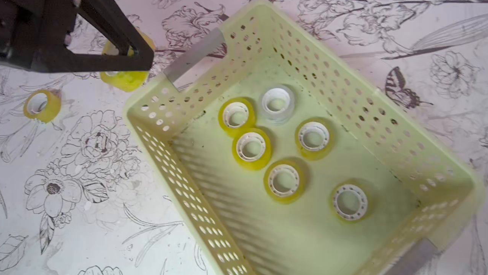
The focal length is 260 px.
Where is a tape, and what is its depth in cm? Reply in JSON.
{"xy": [41, 107], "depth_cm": 41.5}
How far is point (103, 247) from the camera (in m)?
0.325
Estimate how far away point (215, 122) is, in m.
0.355
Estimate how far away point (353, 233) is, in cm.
28.1
